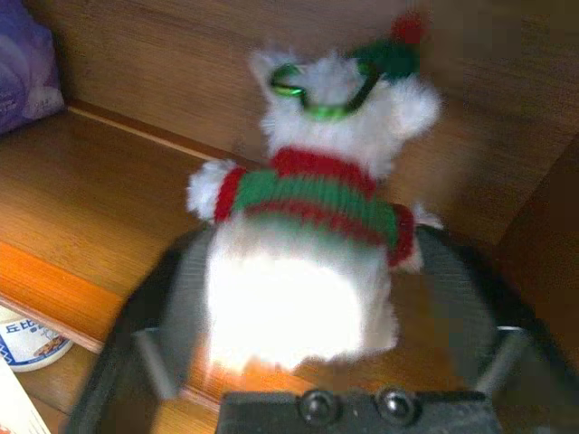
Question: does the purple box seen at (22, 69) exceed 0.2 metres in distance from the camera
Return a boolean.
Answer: True

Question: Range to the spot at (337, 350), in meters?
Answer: Looks like 0.112 metres.

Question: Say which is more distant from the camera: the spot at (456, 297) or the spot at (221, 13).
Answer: The spot at (221, 13) is the farther one.

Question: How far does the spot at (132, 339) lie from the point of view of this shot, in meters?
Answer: Depth: 0.069 metres.

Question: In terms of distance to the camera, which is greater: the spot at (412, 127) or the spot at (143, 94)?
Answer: The spot at (143, 94) is deeper.

